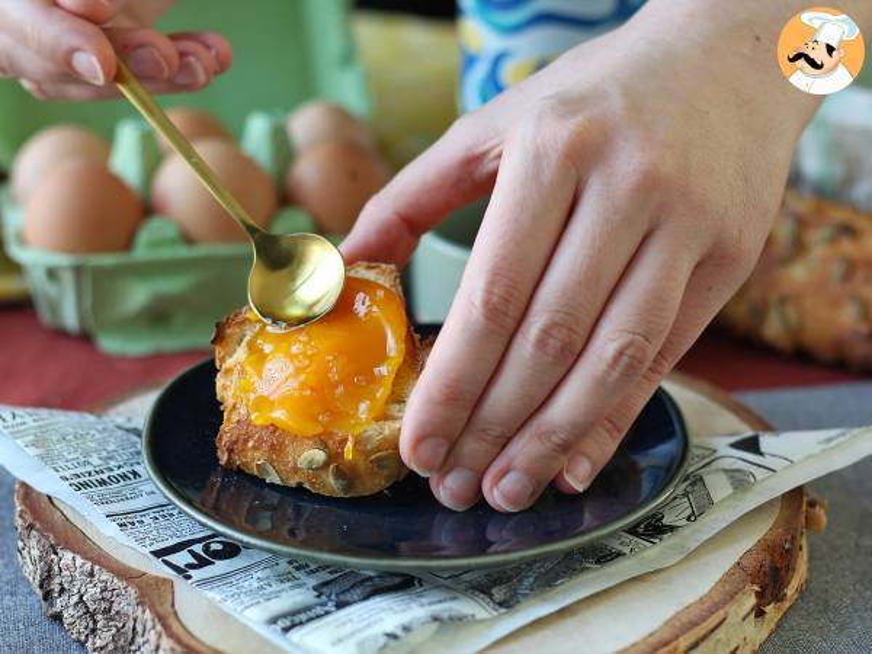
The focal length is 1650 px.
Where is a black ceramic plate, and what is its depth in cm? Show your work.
Position in the image: (400, 506)
Edge pixels: (151, 475), (653, 506)
Span in the image = √((653 − 151)² + (506 − 475)²) = 503 px
True span ≈ 12.7 cm
Depth = focal length × true span ÷ span in the image = 1650 × 12.7 ÷ 503 = 41.7 cm
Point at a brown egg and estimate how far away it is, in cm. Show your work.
Position in the image: (199, 201)
Edge pixels: (151, 194), (276, 192)
Span in the image = √((276 − 151)² + (194 − 192)²) = 125 px
True span ≈ 4.8 cm
Depth = focal length × true span ÷ span in the image = 1650 × 4.8 ÷ 125 = 63.4 cm
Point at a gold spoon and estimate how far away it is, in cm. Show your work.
Position in the image: (278, 256)
Edge pixels: (118, 61), (324, 311)
Span in the image = √((324 − 118)² + (311 − 61)²) = 324 px
True span ≈ 8.9 cm
Depth = focal length × true span ÷ span in the image = 1650 × 8.9 ÷ 324 = 45.3 cm
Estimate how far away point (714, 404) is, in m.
0.52
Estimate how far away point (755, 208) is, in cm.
40.5
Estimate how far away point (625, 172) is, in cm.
38.7
